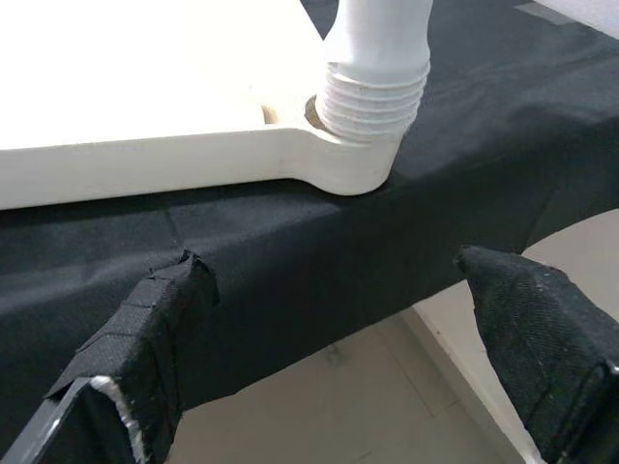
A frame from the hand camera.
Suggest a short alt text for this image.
Gripper near white plastic on black cloth
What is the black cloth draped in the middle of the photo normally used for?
It is normally used to cover a surface.
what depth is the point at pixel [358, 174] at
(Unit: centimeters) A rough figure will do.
about 21 cm
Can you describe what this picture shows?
Two dark, fabric-wrapped gripper fingers reach toward a white plastic piece with a ribbed upright post at its corner, resting on black cloth above a pale tiled floor.
